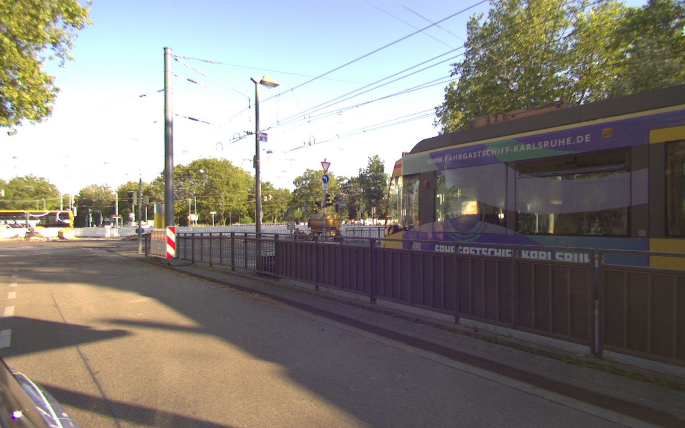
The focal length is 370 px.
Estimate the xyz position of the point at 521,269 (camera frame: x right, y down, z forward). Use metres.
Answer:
(1.82, 0.55, 3.80)

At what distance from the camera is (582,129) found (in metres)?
5.72

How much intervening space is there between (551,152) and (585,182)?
0.71 meters

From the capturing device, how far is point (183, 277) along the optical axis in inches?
379

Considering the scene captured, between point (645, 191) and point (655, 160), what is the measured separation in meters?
0.42

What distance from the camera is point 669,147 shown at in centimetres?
661

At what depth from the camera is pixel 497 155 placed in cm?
674

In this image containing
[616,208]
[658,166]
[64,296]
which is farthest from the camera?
[64,296]

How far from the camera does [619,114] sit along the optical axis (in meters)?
5.39

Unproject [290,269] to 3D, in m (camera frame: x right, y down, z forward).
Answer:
(-1.01, 1.04, 7.24)

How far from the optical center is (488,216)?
691 centimetres

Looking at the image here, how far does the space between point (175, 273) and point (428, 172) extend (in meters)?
7.25

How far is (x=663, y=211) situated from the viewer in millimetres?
5012

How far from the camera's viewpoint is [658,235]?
5.02 metres

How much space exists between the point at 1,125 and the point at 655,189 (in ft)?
75.3

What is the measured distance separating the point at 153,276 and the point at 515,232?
28.9 ft

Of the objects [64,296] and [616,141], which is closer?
[616,141]

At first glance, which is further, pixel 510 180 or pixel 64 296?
pixel 64 296

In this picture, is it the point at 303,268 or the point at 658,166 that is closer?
the point at 658,166

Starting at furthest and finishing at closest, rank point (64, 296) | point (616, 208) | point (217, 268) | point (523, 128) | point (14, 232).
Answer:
point (14, 232), point (217, 268), point (64, 296), point (523, 128), point (616, 208)

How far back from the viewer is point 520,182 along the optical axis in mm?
6444

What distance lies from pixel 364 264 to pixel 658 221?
13.1 feet

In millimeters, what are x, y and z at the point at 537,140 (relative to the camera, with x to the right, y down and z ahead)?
(3235, -1186, 6227)
